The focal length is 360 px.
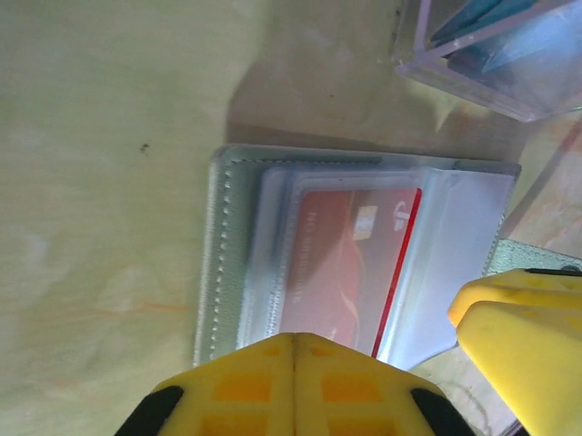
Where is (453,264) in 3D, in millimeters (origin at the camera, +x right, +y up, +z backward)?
(73, -21, -160)

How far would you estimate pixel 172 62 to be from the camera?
0.236 ft

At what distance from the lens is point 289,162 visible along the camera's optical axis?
0.309ft

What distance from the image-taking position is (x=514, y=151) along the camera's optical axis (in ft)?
0.569

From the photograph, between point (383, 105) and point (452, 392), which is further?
point (452, 392)

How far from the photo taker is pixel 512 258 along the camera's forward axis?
191mm

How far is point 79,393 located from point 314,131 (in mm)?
88

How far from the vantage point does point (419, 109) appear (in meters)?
0.122

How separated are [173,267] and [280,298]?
0.031 m

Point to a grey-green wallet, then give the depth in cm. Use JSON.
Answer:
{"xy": [227, 254], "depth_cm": 9.1}

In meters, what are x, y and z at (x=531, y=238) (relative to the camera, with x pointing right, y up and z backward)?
(0.156, -0.013, -0.230)

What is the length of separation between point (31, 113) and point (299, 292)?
0.075 metres

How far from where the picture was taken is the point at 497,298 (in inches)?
4.73

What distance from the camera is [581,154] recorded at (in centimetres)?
23.2

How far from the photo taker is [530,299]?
11.8 cm

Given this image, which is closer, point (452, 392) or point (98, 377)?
point (98, 377)

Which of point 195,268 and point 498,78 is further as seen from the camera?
point 498,78

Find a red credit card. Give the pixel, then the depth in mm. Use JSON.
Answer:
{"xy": [350, 259], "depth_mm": 111}
